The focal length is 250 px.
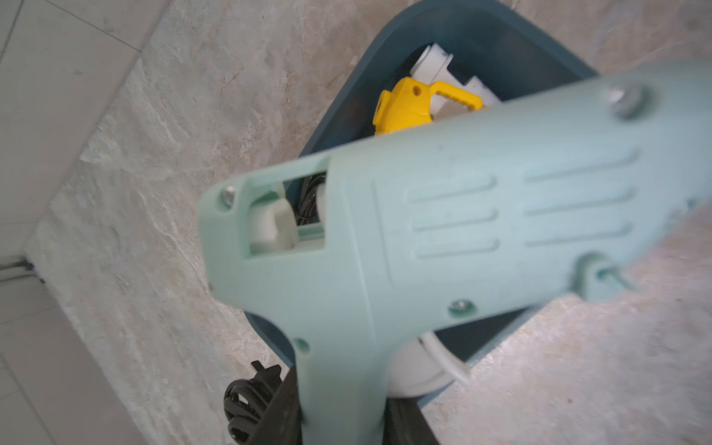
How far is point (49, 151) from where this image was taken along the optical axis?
0.297m

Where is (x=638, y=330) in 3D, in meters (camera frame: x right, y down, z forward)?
(0.214, 0.066, 0.182)

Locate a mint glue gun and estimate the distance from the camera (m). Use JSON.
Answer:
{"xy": [443, 230], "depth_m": 0.048}

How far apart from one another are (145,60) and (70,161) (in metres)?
0.163

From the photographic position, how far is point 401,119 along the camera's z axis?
0.466 ft

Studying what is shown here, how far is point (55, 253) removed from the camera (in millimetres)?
336

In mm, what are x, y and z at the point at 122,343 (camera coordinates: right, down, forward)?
(-297, 137, 331)

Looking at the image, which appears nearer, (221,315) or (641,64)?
(641,64)

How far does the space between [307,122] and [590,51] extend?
20.3 cm

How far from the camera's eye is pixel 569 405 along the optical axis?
20.2 centimetres

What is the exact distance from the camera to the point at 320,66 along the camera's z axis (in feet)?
0.679

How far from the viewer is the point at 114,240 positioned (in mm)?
303

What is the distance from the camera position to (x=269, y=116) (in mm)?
226

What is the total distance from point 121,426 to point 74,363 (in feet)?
0.395

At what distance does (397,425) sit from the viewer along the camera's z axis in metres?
0.064

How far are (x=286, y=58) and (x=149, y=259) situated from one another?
260 mm

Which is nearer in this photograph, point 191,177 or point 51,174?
point 191,177

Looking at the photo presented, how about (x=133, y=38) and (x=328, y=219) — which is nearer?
(x=328, y=219)
